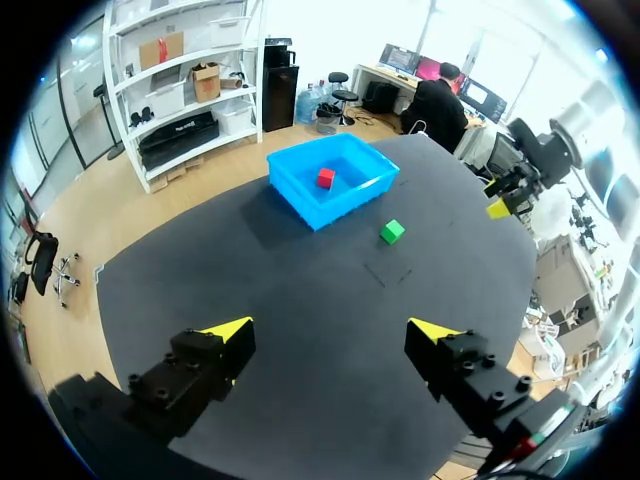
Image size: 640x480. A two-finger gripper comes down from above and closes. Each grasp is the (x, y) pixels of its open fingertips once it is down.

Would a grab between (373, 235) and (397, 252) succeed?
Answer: No

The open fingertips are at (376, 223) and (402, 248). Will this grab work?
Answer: Yes

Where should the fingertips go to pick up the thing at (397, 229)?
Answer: [[389, 220], [392, 250]]

